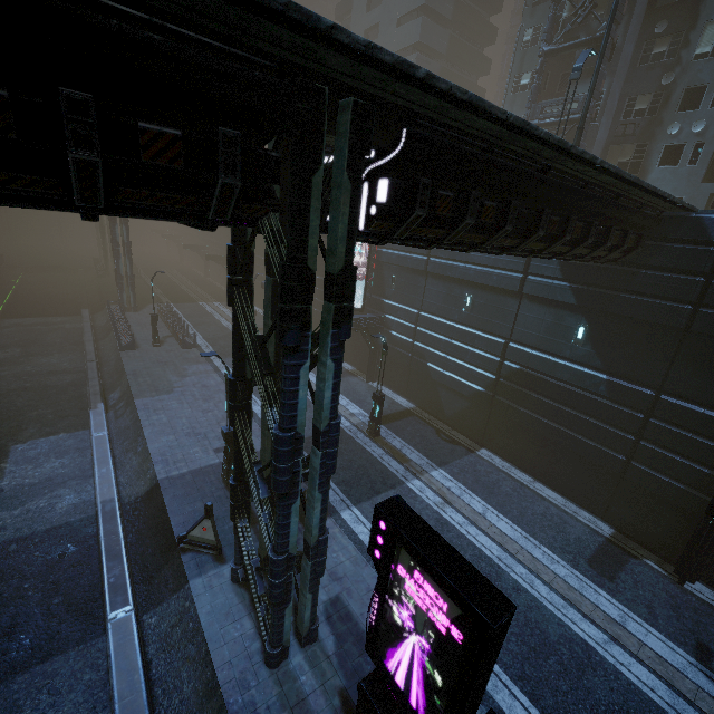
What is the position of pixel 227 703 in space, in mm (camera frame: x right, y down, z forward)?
(-2927, 7800, 8039)

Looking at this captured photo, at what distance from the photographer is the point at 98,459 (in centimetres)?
1554

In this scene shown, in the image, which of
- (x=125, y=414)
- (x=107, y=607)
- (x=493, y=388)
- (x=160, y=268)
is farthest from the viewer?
(x=160, y=268)

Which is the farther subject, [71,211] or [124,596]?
[124,596]

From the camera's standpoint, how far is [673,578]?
496 inches

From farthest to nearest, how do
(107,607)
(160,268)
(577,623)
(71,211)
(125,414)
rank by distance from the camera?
1. (160,268)
2. (125,414)
3. (577,623)
4. (107,607)
5. (71,211)

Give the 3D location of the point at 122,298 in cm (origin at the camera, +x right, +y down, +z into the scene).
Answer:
(-2241, -559, 3406)

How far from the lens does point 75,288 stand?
45.6 meters

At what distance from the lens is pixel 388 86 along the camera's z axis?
4.69 metres

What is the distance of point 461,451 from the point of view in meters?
18.6

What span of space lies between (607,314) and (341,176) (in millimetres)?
13167

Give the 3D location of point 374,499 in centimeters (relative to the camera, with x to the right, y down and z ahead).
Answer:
(71, 582, 1461)

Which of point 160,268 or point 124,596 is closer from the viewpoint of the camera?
point 124,596

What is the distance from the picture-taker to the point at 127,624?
9.63m

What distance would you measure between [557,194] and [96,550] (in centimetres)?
1749

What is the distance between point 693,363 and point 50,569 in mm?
22302

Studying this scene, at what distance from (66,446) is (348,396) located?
14772 millimetres

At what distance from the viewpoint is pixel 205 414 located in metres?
19.2

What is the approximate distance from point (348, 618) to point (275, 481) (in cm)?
613

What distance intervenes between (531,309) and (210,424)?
16.6m

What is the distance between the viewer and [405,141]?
16.9ft

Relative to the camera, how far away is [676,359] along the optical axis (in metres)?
12.4
